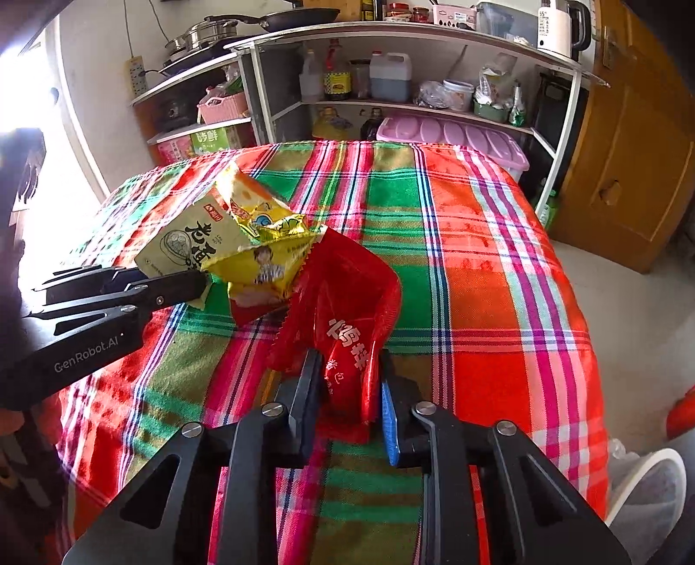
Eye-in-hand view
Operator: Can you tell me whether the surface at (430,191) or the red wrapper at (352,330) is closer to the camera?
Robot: red wrapper at (352,330)
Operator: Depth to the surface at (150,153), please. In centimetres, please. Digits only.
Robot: 94.1
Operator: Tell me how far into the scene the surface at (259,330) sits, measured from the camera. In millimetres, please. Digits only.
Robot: 139
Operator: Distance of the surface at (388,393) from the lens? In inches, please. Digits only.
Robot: 3.3
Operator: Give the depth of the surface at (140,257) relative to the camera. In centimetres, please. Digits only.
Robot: 12.9
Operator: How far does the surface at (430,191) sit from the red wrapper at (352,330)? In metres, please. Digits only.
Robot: 0.153
